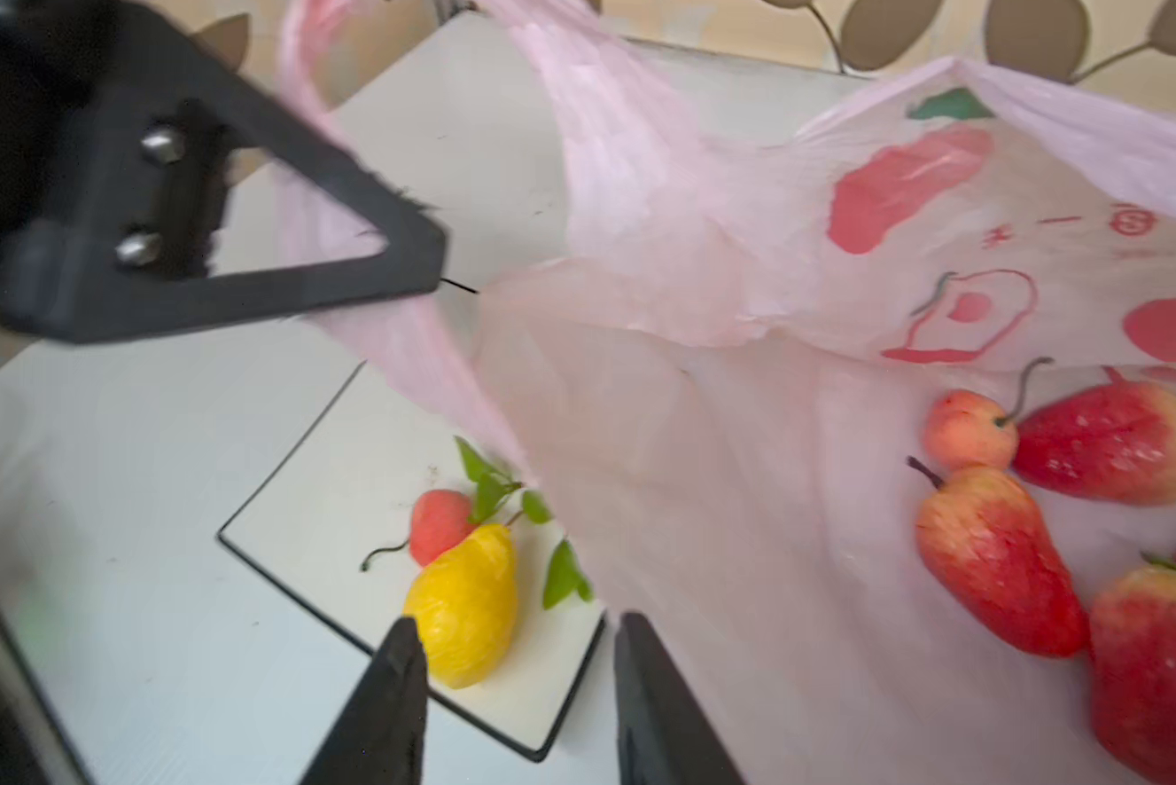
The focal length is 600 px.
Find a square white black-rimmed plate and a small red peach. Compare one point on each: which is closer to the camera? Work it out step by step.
Square white black-rimmed plate: at (311, 527), depth ~ 35.6 cm
Small red peach: at (440, 522), depth ~ 30.5 cm
Comparison: 30.5 < 35.6
Answer: small red peach
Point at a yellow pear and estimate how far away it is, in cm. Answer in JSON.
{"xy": [463, 604], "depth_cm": 25.6}
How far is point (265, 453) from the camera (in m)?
0.401
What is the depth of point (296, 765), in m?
0.286
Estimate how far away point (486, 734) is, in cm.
27.9
